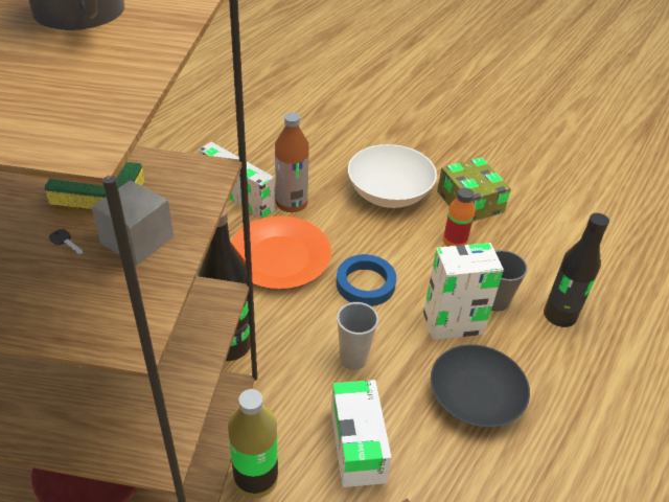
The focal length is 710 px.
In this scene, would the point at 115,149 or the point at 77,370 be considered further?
the point at 77,370

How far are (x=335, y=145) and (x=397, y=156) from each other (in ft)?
0.54

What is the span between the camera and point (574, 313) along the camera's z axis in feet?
4.09

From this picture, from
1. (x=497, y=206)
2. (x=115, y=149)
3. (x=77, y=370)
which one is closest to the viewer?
(x=115, y=149)

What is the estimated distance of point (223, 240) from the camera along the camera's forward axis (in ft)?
3.35

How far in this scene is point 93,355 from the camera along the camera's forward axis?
63.3 centimetres

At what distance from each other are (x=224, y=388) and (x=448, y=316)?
391mm

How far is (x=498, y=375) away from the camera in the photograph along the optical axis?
1.18 meters

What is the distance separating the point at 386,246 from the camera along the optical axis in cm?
139.9

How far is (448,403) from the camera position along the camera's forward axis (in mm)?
1134

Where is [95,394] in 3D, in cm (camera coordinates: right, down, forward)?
(-29.3, 17.6, 85.9)

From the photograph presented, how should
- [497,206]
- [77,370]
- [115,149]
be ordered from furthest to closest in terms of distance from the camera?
1. [497,206]
2. [77,370]
3. [115,149]

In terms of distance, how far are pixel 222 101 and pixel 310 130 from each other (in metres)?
0.25

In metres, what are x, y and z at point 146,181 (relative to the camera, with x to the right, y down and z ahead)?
(-0.217, -0.080, 0.811)

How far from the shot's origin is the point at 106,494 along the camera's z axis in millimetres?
994

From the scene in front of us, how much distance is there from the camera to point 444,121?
1.72 metres

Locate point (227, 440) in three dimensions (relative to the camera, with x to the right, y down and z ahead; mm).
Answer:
(-162, 288, 1069)

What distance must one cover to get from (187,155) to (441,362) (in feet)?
1.85

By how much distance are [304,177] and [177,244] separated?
69.2 cm

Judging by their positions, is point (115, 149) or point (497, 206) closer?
point (115, 149)

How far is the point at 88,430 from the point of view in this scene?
824 mm

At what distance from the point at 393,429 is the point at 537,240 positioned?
54.4 centimetres
